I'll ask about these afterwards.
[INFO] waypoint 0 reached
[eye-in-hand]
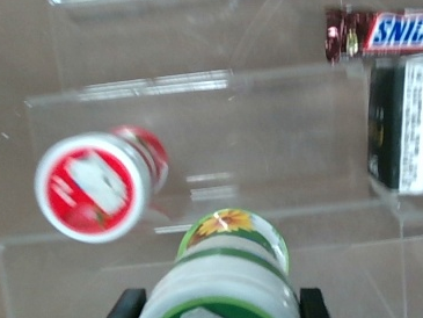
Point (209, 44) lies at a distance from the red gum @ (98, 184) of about 19.5 centimetres.
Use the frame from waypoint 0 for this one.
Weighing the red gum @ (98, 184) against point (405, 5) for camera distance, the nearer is the red gum @ (98, 184).
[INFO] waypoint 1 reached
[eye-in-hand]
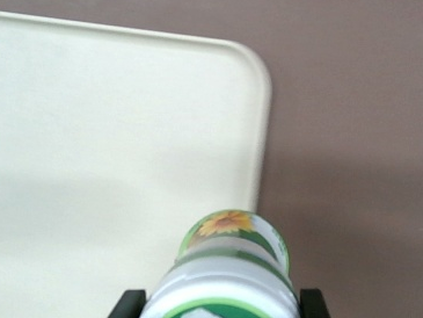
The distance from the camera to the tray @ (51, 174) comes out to 34.4 centimetres.
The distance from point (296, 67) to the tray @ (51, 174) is 19.7 centimetres.
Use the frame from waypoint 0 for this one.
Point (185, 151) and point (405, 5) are 22.6 centimetres apart.
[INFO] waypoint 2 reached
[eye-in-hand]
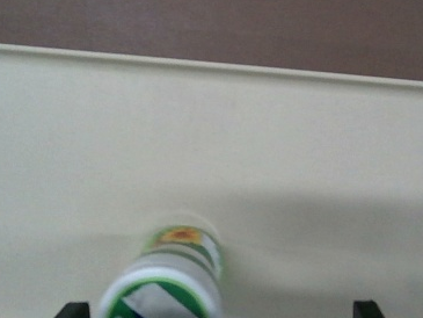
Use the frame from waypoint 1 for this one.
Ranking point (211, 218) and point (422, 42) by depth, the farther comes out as point (422, 42).
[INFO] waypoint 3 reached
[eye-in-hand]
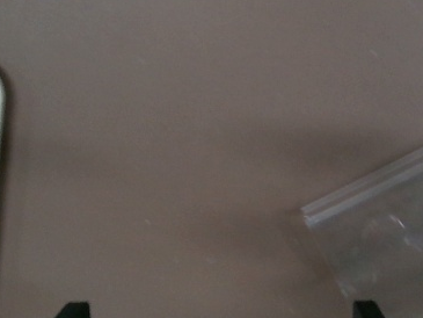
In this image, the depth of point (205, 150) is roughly 39.9 centimetres.
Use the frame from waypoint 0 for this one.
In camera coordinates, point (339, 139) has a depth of 38.3 centimetres.
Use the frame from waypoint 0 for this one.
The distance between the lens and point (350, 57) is 33.6 centimetres.
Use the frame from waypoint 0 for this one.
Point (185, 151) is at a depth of 39.6 centimetres.
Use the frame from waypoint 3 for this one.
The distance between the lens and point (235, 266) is 42.6 centimetres.
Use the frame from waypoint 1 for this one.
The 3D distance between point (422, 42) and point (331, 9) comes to 7.0 centimetres.
